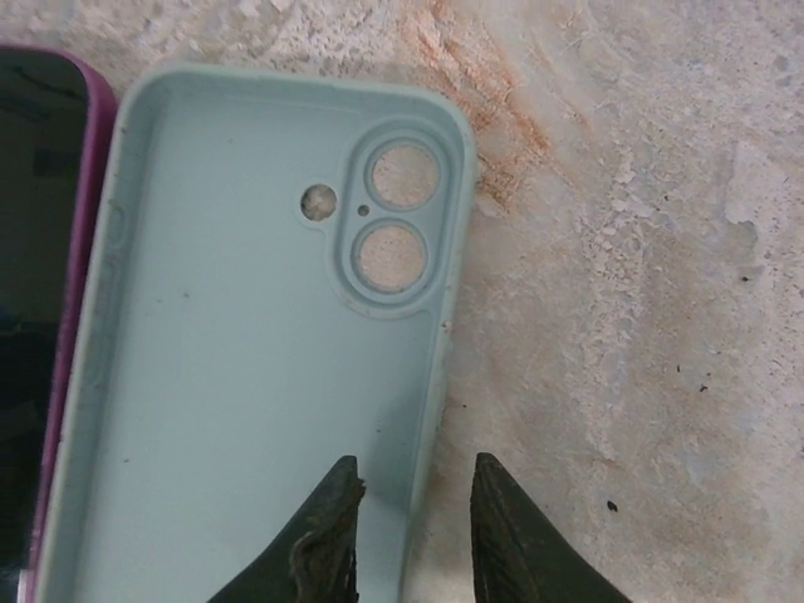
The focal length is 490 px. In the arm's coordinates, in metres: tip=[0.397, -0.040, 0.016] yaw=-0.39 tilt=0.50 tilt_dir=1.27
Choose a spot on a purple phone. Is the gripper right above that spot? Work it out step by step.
Purple phone: at (57, 103)
Going straight down, the gripper lands at: (419, 468)
Offset right in the image ≈ -0.073 m
Offset up in the image ≈ 0.076 m
Image right, in the arm's axes = (cos(yaw), sin(yaw)) = (cos(-0.39), sin(-0.39)) = (0.925, -0.380)
Image up, in the arm's axes = (-sin(yaw), cos(yaw)) = (0.380, 0.925)
Move = offset right * image right + offset up * image up = -0.073 * (0.925, -0.380) + 0.076 * (0.380, 0.925) = (-0.039, 0.098) m
New position = tip + move = (0.397, -0.040) + (-0.039, 0.098) = (0.358, 0.058) m
Distance to move = sqrt((-0.039)^2 + 0.098^2) = 0.105 m
Lined up (within 0.02 m)? 0.105 >= 0.02, so no
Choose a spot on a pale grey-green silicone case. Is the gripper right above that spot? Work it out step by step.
Pale grey-green silicone case: at (244, 361)
Going straight down, the gripper lands at: (419, 468)
Offset right in the image ≈ -0.037 m
Offset up in the image ≈ 0.022 m
Image right, in the arm's axes = (cos(yaw), sin(yaw)) = (cos(-0.39), sin(-0.39)) = (0.925, -0.380)
Image up, in the arm's axes = (-sin(yaw), cos(yaw)) = (0.380, 0.925)
Move = offset right * image right + offset up * image up = -0.037 * (0.925, -0.380) + 0.022 * (0.380, 0.925) = (-0.026, 0.034) m
New position = tip + move = (0.397, -0.040) + (-0.026, 0.034) = (0.371, -0.006) m
Distance to move = sqrt((-0.026)^2 + 0.034^2) = 0.043 m
Lined up (within 0.02 m)? 0.043 >= 0.02, so no
